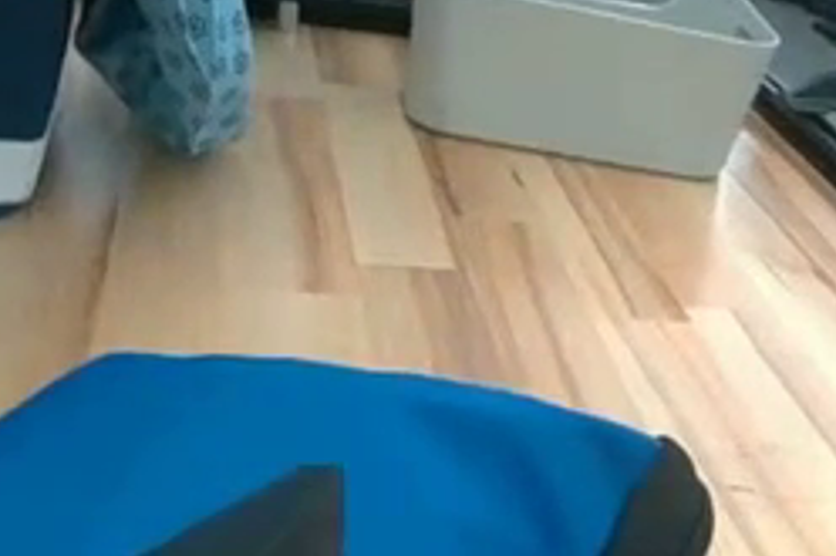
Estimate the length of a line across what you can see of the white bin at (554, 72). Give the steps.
Real size ~ 18.0 cm
Opposite edges: (412, 21), (751, 93)
Apparent size = sqrt((751 - 412)**2 + (93 - 21)**2) = 347 px
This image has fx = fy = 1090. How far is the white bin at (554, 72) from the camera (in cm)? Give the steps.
Distance from the camera = focal length * real size / apparent size = 1090 * 18.0 / 347 = 56.5 cm
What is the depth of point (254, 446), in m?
0.227
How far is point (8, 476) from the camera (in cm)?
21.9
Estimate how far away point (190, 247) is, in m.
0.421
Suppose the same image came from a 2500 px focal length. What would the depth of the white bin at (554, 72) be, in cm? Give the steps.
Distance from the camera = focal length * real size / apparent size = 2500 * 18.0 / 347 = 129.7 cm
